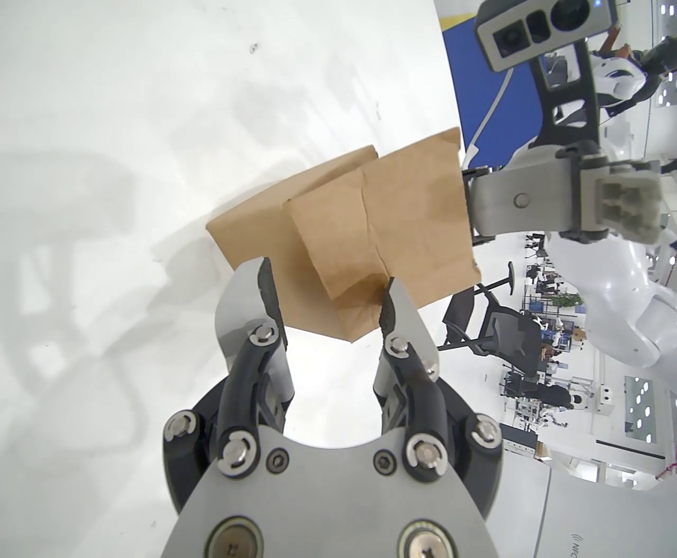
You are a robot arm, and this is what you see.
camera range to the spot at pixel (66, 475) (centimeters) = 11
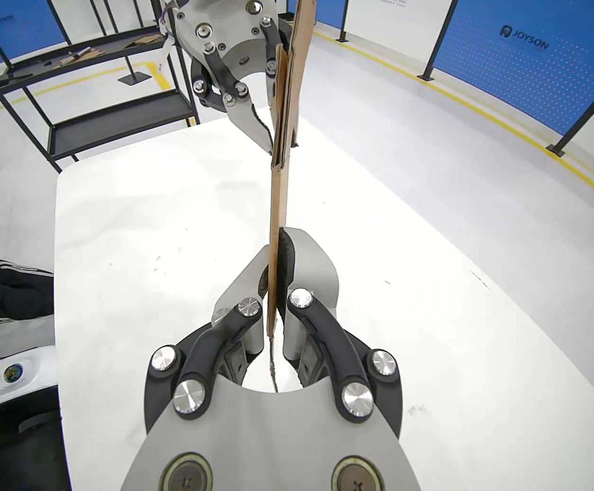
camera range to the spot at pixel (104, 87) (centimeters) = 209
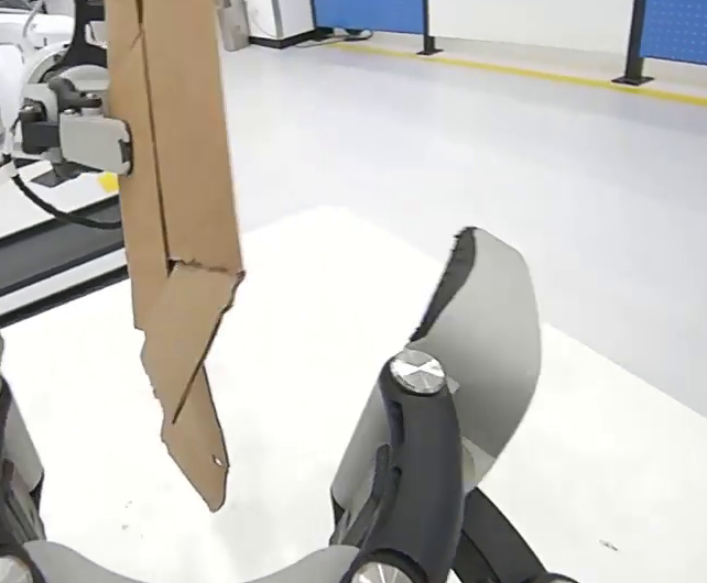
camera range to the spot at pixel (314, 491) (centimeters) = 45
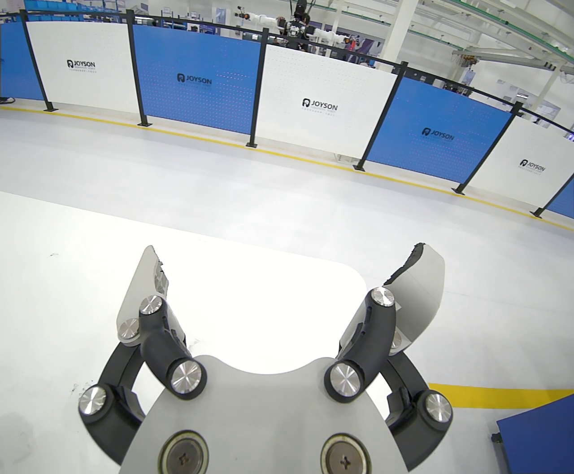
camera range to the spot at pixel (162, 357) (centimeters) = 7
